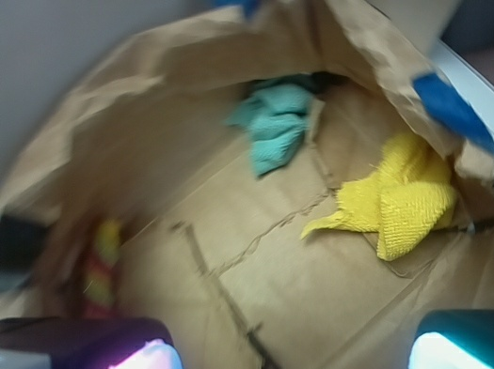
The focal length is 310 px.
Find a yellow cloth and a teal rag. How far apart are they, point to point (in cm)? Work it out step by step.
Yellow cloth: at (405, 201), depth ≈ 16.7 cm
Teal rag: at (273, 115), depth ≈ 21.4 cm
Gap in the image plane ≈ 9.7 cm
Depth gap = 21.4 - 16.7 = 4.7 cm
Straight-line distance = sqrt(gap in the image plane^2 + depth gap^2) = sqrt(9.7^2 + 4.7^2) = 10.8 cm
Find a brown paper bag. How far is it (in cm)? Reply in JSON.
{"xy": [136, 149], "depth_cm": 19.9}
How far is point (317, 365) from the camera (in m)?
0.200
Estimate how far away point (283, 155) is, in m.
0.220
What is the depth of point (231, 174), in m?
0.231
